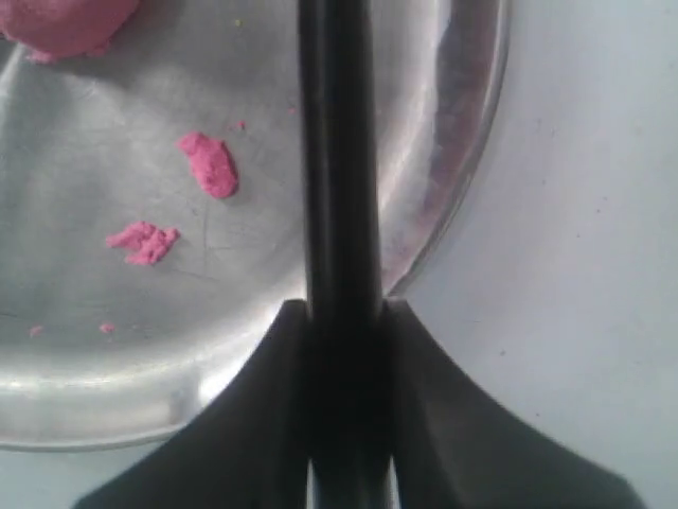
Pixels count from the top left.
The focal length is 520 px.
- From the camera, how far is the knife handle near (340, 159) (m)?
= 0.106
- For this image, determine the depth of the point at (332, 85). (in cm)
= 10.6
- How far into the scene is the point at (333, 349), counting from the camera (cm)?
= 9.9
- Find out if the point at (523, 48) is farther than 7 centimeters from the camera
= yes
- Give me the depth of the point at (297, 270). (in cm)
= 17.0
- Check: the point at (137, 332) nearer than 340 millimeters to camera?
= yes
